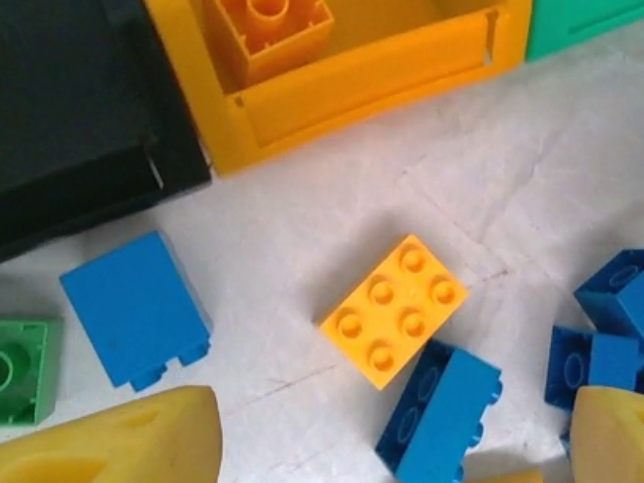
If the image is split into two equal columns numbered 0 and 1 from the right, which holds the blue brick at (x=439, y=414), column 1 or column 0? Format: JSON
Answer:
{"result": "column 0"}
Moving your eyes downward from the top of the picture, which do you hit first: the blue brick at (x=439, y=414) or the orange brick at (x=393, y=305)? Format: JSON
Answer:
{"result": "the orange brick"}
